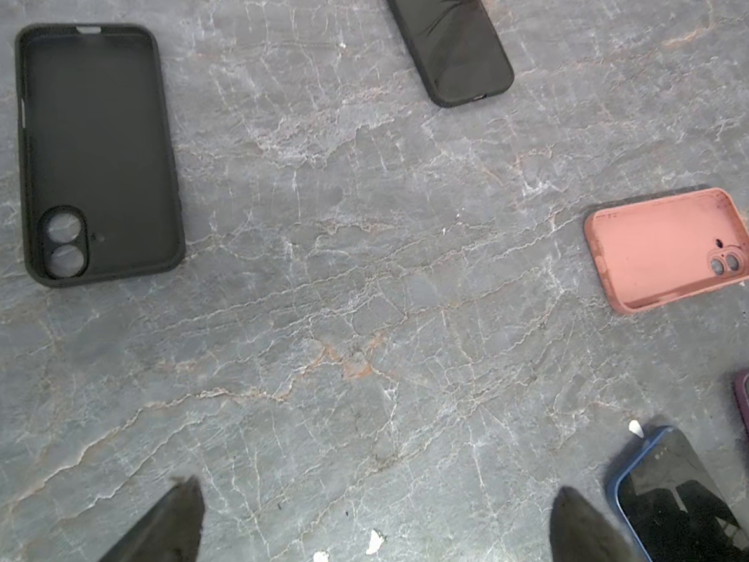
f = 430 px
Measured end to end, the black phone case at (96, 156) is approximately 15 centimeters.
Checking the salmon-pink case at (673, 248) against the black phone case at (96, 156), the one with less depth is the black phone case.
